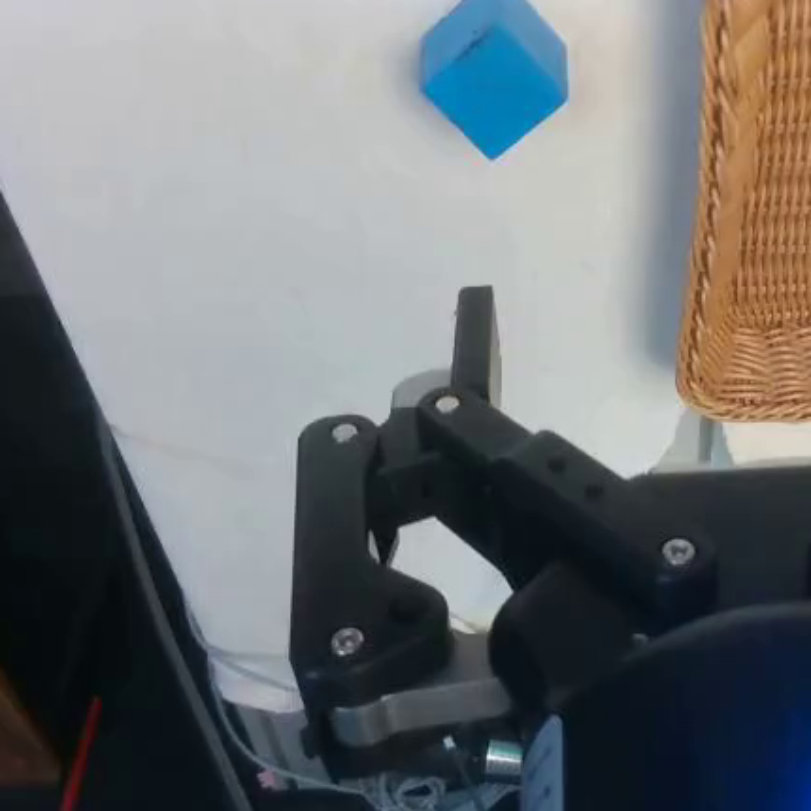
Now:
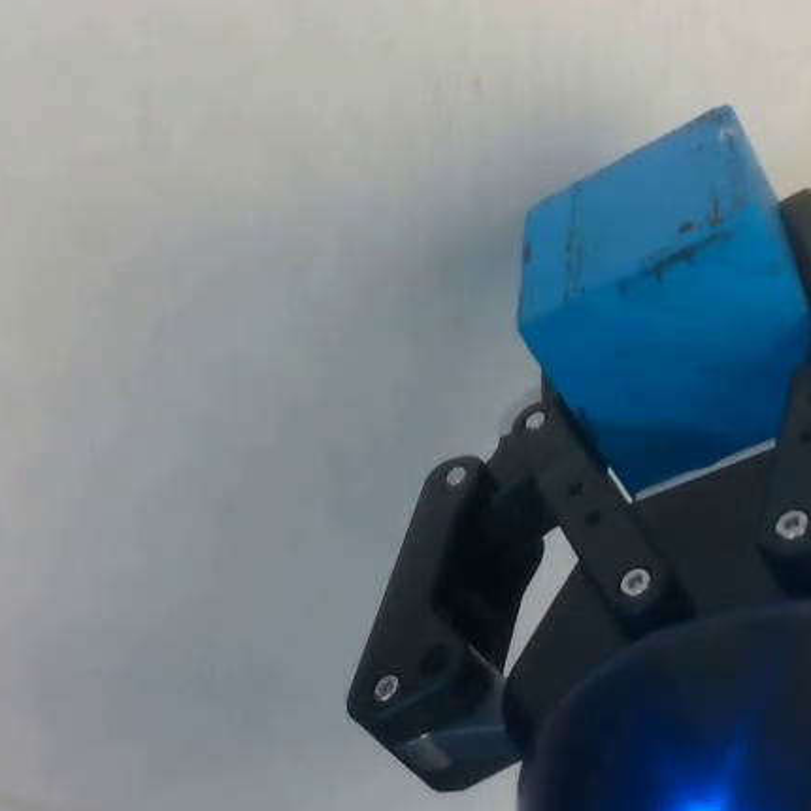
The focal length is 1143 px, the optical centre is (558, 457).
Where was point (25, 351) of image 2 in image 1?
[169, 166]
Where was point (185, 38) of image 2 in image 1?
out of view
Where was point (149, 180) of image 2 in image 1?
[235, 58]
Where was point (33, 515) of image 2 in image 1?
[178, 270]
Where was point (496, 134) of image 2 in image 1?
[430, 17]
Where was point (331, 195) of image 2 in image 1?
[339, 59]
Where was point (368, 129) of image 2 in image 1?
[356, 20]
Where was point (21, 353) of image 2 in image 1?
[167, 168]
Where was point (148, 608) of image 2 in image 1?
[252, 326]
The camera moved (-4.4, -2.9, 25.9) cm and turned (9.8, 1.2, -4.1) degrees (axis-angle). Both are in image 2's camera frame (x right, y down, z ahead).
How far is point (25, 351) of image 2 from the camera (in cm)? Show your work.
Same point in image 1: (169, 166)
Lens distortion: small
With the camera's turn undone = (169, 166) rotated by (-9.8, -1.2, 4.1) degrees = (169, 339)
Disparity in x = 169 − 25 = 144 px
Pixels from centre = 169 − 558 = -389 px
Depth = (focal length × move right − pixels from centre × move ahead) / disparity = (1143 × (-4.4) − (-389) × 25.9) / 144 = (-5029.2 − (-10075.1)) / 144 = 5045.9 / 144 = 35.0 cm
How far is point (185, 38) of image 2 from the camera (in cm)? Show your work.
Same point in image 1: out of view, so can't triangulate
Depth by eye ≈ 29.5 cm
